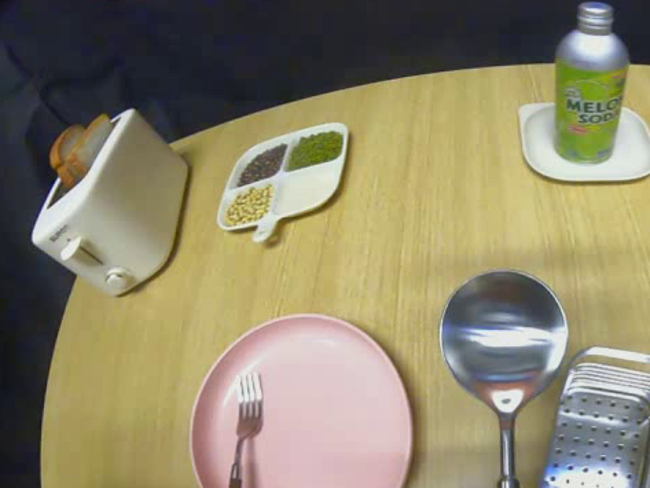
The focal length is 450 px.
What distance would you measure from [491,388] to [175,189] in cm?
57.0

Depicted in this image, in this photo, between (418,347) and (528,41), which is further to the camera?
(528,41)

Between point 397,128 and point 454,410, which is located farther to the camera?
point 397,128

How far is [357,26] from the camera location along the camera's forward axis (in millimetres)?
653

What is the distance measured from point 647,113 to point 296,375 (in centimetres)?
50.9

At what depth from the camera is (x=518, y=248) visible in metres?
0.361

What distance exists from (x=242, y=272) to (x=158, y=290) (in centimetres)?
13.4

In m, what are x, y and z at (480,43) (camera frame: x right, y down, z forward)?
(0.197, -0.375, 0.625)

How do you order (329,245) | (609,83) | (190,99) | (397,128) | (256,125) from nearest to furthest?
(609,83)
(329,245)
(397,128)
(256,125)
(190,99)

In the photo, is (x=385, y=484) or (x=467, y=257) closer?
(x=385, y=484)

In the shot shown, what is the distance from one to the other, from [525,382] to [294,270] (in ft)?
1.096

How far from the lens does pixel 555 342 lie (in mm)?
134

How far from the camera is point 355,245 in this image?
43.9 cm

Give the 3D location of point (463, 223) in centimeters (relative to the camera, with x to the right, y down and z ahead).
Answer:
(12.5, -2.3, 40.3)

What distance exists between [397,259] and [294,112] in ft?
1.340

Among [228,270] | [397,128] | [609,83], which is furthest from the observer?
[397,128]

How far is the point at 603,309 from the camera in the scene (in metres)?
0.291

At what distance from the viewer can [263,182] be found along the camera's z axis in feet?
1.802

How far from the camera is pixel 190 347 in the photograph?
17.73 inches

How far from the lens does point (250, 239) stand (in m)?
0.513

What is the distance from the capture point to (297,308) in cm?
41.7

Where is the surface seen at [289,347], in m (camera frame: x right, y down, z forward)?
(-0.033, 0.098, 0.381)

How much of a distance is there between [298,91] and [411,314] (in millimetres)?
610
